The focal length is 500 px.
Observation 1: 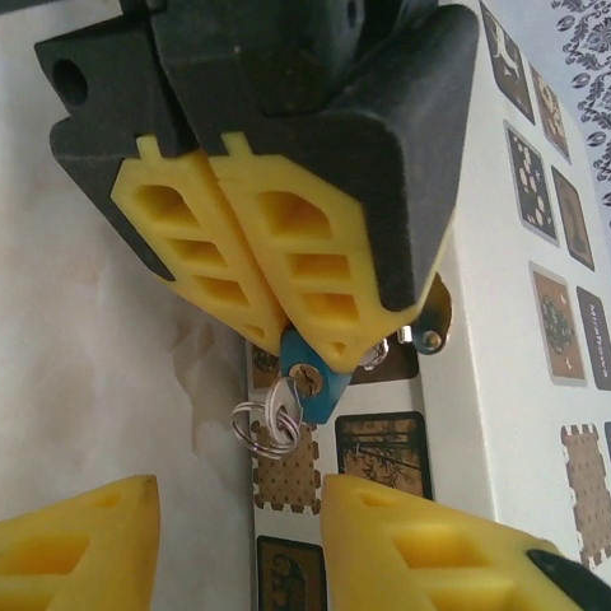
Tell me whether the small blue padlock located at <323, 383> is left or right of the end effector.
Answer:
right
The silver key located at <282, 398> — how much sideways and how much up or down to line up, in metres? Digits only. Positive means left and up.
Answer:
-0.009, 0.006
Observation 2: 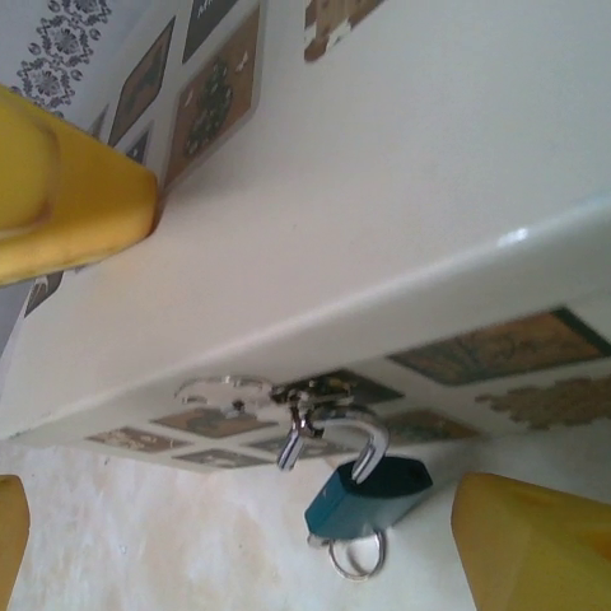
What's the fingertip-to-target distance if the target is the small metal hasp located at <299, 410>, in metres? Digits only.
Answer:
0.020
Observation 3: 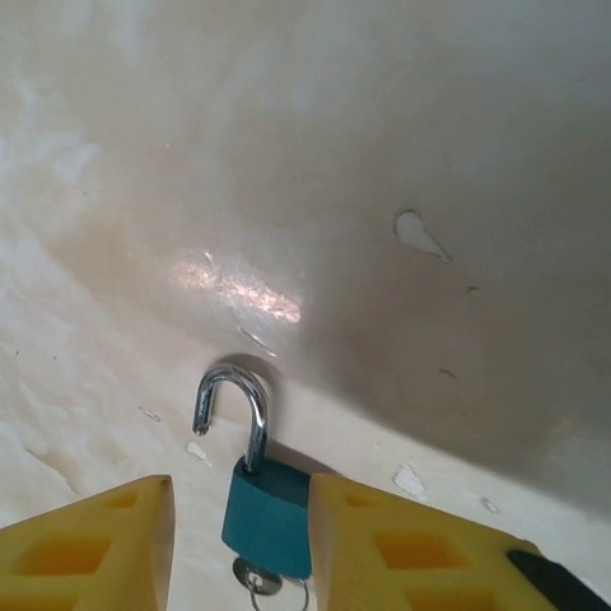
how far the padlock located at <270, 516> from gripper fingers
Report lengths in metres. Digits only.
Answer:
0.027
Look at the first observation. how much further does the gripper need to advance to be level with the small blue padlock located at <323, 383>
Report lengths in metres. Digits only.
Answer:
0.019
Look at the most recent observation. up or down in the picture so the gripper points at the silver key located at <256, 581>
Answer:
down
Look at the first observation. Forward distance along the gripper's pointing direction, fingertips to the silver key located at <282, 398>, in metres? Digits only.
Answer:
0.023
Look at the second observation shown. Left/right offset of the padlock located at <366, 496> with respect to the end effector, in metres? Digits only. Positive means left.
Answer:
-0.029
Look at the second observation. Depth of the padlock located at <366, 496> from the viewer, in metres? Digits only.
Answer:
0.115
